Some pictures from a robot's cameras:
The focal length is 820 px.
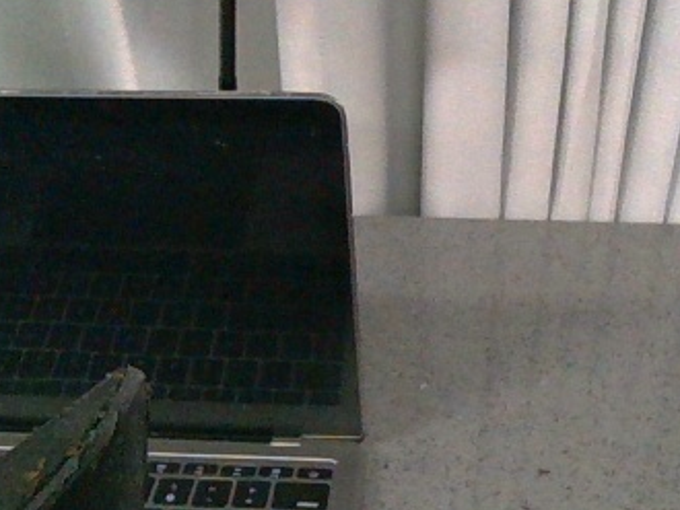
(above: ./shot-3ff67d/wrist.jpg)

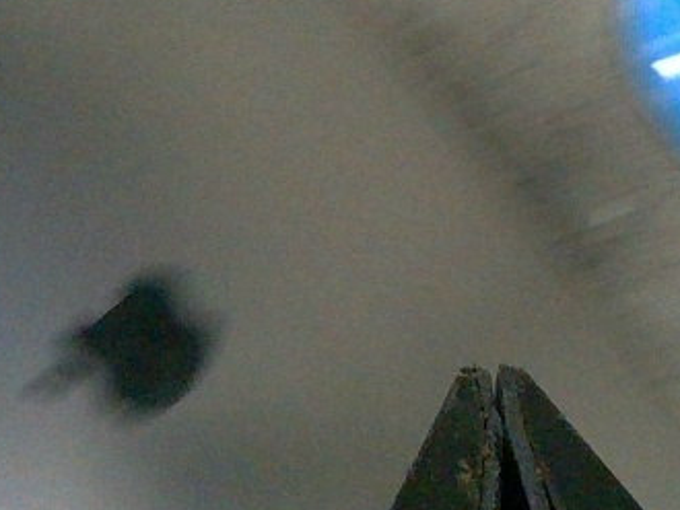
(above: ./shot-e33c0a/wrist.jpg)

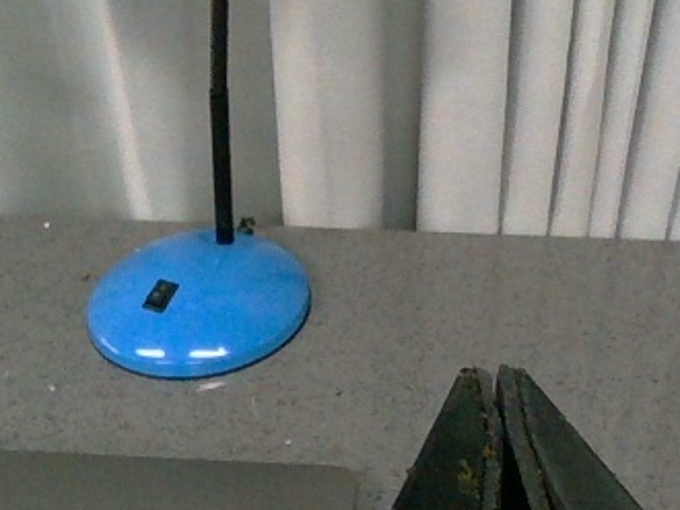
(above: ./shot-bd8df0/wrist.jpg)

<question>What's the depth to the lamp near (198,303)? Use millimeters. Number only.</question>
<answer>505</answer>
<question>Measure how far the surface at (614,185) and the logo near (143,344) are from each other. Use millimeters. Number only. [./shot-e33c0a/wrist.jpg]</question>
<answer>130</answer>
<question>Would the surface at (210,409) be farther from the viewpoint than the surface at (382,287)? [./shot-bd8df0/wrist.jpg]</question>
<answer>No</answer>
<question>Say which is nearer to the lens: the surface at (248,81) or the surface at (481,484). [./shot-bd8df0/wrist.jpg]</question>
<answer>surface at (481,484)</answer>
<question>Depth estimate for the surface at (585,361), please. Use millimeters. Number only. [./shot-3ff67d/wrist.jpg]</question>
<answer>482</answer>
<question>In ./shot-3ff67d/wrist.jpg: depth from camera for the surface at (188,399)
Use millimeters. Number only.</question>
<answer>422</answer>
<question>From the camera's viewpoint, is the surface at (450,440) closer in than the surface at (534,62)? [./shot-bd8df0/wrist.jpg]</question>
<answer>Yes</answer>
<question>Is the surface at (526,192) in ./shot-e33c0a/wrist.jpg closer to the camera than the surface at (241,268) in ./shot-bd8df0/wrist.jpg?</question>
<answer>Yes</answer>
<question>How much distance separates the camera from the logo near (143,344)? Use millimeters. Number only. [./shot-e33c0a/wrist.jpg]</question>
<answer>172</answer>
